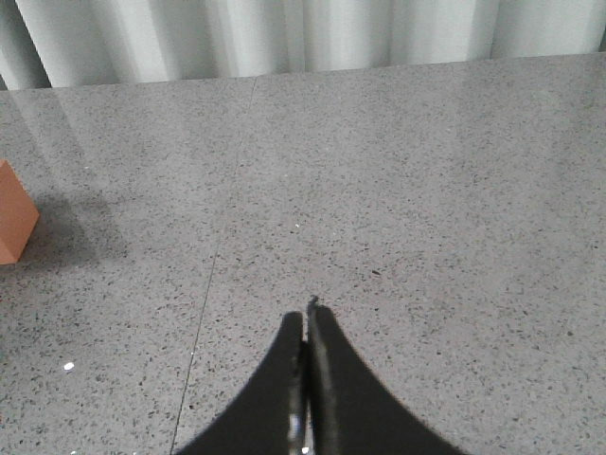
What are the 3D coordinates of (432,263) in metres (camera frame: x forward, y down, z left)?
(0.345, 0.034, -0.098)

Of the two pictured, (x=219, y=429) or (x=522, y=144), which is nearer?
(x=219, y=429)

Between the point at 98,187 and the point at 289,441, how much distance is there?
437mm

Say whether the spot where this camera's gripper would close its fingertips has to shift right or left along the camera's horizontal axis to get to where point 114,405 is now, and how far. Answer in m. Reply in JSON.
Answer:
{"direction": "left", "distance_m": 0.113}

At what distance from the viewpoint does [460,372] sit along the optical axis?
27.8 centimetres

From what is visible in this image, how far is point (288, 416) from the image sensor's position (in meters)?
0.070

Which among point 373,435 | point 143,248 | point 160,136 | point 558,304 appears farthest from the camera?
point 160,136

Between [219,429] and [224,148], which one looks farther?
[224,148]

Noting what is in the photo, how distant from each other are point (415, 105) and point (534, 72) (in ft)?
0.543

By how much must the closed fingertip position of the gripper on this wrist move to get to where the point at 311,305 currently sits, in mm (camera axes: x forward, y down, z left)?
(193, 27, -5)

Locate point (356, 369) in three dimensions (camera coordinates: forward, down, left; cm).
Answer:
(8.4, 2.7, -1.0)

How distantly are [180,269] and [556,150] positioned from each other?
0.359 m

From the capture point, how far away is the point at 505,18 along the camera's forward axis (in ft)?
1.988

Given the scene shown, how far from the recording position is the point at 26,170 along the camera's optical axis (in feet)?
1.595

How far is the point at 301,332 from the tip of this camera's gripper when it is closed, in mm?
17

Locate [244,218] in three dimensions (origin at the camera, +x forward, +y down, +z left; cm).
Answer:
(40.0, 0.2, 4.7)

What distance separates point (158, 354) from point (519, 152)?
36.3 centimetres

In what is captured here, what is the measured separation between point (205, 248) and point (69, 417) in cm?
14.8

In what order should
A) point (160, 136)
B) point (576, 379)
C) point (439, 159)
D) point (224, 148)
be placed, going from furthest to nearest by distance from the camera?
point (160, 136) > point (224, 148) > point (439, 159) > point (576, 379)

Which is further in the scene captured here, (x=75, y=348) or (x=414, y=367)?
(x=75, y=348)

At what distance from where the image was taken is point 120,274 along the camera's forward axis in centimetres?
35.9

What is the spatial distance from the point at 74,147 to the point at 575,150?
0.510 metres

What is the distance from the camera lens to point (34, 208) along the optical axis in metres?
0.415

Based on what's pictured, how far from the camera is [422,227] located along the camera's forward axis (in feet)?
1.232

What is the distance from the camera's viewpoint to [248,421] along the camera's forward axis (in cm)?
7.0

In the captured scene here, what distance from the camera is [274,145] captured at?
0.487m

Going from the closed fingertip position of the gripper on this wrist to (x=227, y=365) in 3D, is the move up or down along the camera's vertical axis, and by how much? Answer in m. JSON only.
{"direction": "down", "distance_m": 0.061}
